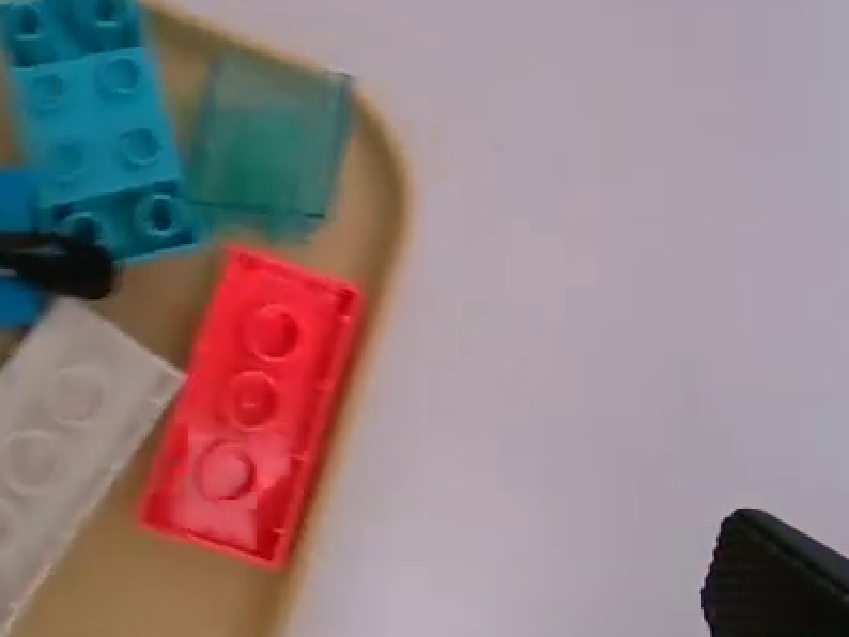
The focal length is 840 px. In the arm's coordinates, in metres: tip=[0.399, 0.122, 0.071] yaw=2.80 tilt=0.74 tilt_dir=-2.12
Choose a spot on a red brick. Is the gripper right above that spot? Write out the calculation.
Red brick: at (253, 400)
Going straight down, the gripper lands at: (235, 529)
Gap right in the picture ≈ 0.003 m
Gap up in the picture ≈ 0.027 m
Picture right, in the arm's axes = (cos(yaw), sin(yaw)) = (cos(2.80), sin(2.80)) = (-0.942, 0.335)
Picture up, in the arm's axes = (-sin(yaw), cos(yaw)) = (-0.335, -0.942)
Move = gap right × picture right + gap up × picture up = 0.003 × (-0.942, 0.335) + 0.027 × (-0.335, -0.942) = (-0.012, -0.024) m
Target = tip + move = (0.399, 0.122) + (-0.012, -0.024) = (0.387, 0.098) m
Length of the move = √((-0.012)² + (-0.024)²) = 0.027 m
Lined up (within 0.02 m)? 0.027 ≥ 0.02, so no
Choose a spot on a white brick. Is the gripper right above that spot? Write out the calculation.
White brick: at (39, 469)
Going straight down, the gripper lands at: (235, 529)
Gap right in the picture ≈ -0.041 m
Gap up in the picture ≈ 0.012 m
Picture right, in the arm's axes = (cos(yaw), sin(yaw)) = (cos(2.80), sin(2.80)) = (-0.942, 0.335)
Picture up, in the arm's axes = (-sin(yaw), cos(yaw)) = (-0.335, -0.942)
Move = gap right × picture right + gap up × picture up = -0.041 × (-0.942, 0.335) + 0.012 × (-0.335, -0.942) = (0.035, -0.025) m
Target = tip + move = (0.399, 0.122) + (0.035, -0.025) = (0.434, 0.097) m
Length of the move = √(0.035² + (-0.025)²) = 0.043 m
Lined up (within 0.02 m)? 0.043 ≥ 0.02, so no
